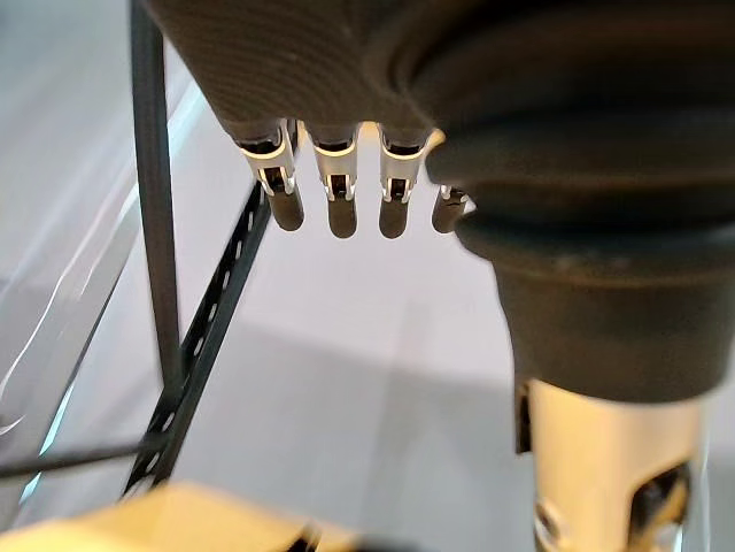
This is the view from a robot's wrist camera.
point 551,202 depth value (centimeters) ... 5.0
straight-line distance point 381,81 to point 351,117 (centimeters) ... 1.7
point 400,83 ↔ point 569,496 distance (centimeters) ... 8.2
